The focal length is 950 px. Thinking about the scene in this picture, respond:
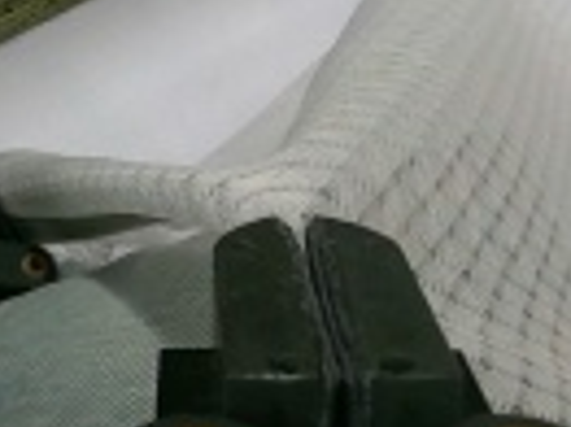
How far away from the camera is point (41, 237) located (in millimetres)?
197

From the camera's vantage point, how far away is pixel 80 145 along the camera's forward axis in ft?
1.149

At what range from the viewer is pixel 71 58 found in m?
0.377

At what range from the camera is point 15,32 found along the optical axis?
0.383m

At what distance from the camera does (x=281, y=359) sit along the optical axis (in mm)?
81

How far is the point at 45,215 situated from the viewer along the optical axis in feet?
0.639

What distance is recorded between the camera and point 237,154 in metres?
0.343

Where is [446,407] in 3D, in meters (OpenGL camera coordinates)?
(0.013, -0.016, -0.080)

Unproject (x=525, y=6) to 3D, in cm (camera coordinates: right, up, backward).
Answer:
(8.9, 7.8, -36.5)

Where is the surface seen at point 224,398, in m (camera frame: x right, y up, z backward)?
(-0.005, -0.016, -0.079)

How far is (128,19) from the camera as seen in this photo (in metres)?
0.388

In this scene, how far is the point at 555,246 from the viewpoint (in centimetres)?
29.1

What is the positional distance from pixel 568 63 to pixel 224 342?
29.8cm
